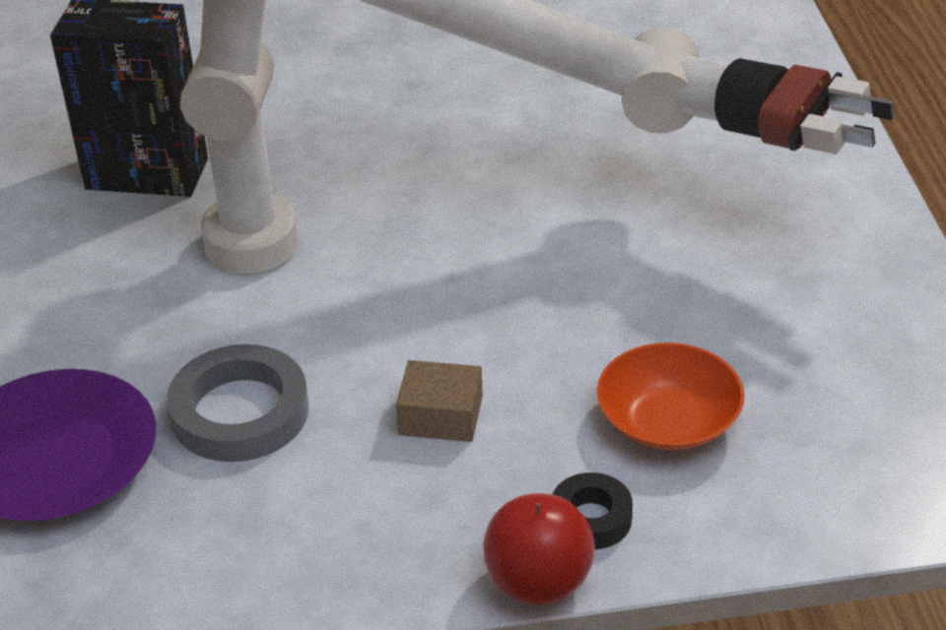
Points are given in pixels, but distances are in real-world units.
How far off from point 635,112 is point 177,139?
0.426 metres

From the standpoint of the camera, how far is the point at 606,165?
170.2cm

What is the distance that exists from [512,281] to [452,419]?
20.6 cm

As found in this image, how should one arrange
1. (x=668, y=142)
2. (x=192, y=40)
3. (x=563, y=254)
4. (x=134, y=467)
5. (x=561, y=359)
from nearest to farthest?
(x=134, y=467)
(x=561, y=359)
(x=563, y=254)
(x=668, y=142)
(x=192, y=40)

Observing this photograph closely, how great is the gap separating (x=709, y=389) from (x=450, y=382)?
0.697 feet

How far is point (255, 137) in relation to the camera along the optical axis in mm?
1527

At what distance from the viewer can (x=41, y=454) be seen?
4.692ft

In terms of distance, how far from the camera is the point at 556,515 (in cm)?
127.0

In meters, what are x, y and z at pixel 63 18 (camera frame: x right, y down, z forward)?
(-0.371, -0.269, 1.603)

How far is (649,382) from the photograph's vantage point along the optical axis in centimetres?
146.3

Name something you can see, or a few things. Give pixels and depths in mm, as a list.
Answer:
- bowl (670, 395): 1458 mm
- box (129, 95): 1616 mm

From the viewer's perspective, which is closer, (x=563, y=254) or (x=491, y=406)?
(x=491, y=406)

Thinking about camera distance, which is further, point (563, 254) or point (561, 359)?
point (563, 254)

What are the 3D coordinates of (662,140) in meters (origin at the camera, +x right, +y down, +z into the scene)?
(0.186, -0.171, 1.730)

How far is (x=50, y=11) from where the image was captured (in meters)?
1.946

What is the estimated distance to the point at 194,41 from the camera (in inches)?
74.42

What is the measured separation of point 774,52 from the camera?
183.9 centimetres

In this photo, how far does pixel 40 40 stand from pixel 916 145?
4.917 feet
